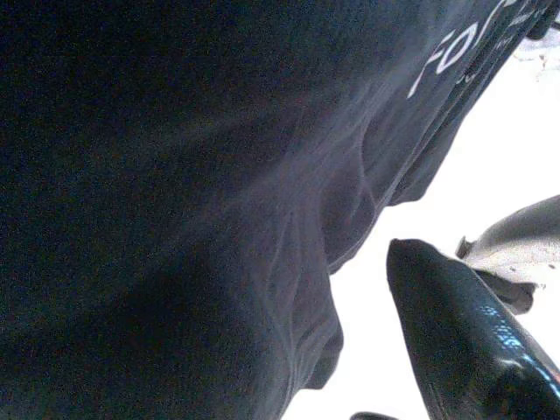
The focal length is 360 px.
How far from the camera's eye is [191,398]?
0.218 ft

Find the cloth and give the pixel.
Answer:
(176, 192)

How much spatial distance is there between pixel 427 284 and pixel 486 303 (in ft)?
0.039

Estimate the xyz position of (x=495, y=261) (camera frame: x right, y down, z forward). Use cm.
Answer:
(23.0, 5.4, 39.0)

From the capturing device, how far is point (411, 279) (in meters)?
0.083

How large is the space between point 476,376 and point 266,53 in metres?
0.065

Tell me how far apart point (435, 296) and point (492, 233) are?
0.383 m

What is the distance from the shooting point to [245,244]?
79 mm

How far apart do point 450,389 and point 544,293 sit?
403 millimetres

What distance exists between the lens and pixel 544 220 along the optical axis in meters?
0.326

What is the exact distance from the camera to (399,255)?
3.69 inches

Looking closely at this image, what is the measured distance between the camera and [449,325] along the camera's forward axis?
0.065 metres

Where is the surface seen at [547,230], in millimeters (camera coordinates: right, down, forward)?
(236, 17, 321)

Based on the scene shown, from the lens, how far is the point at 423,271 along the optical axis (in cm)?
8.0

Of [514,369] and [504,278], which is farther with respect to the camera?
[504,278]

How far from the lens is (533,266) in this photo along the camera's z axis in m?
0.351

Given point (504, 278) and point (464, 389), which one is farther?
point (504, 278)

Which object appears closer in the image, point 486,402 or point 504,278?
point 486,402
